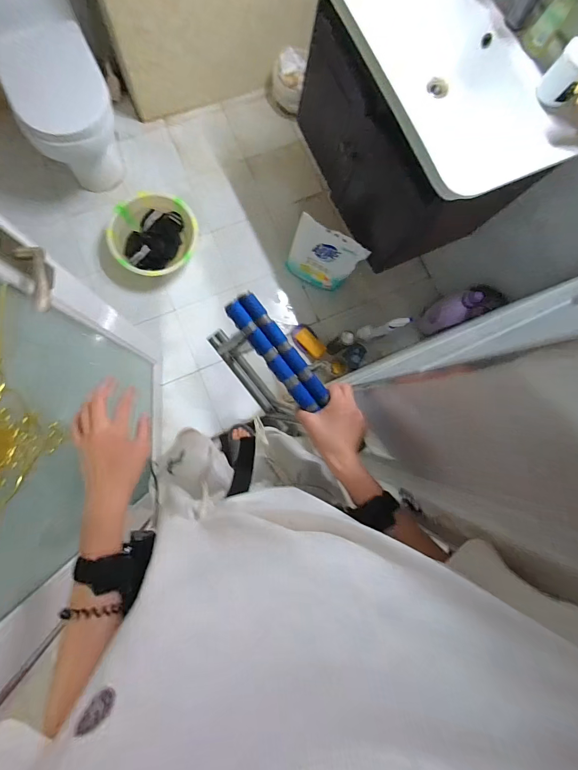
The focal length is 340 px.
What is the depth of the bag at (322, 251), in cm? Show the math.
Opposite edges: (298, 221), (366, 259)
Physical size ≈ 32.8 cm
Size in pixels = √((366 - 298)² + (259 - 221)²) = 78 px
Depth = focal length × physical size / size in pixels = 340 × 32.8 / 78 = 143.0 cm
